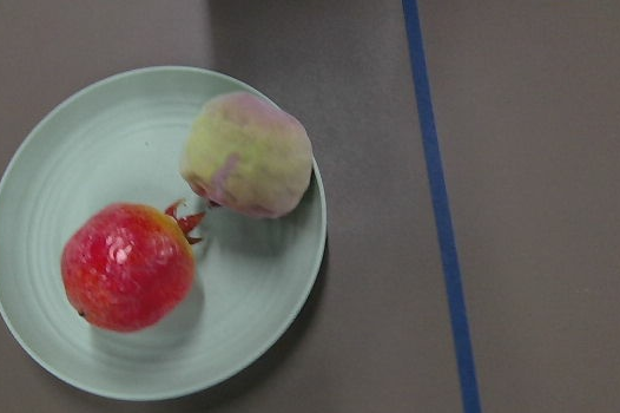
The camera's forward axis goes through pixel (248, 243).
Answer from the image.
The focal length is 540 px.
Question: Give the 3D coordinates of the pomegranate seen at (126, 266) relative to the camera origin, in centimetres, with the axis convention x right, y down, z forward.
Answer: (-7.0, 1.3, 31.1)

